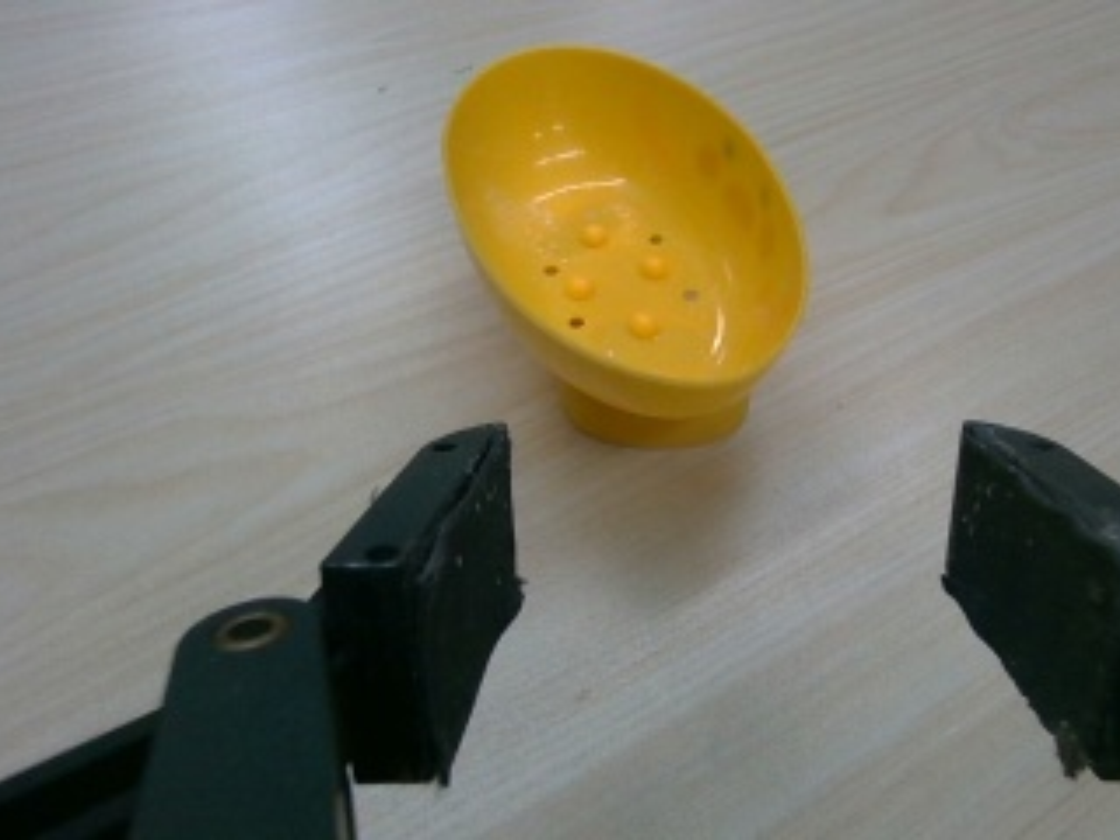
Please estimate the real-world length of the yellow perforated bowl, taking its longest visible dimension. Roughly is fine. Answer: 12 centimetres.
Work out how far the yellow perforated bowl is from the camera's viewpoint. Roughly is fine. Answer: 22 centimetres.
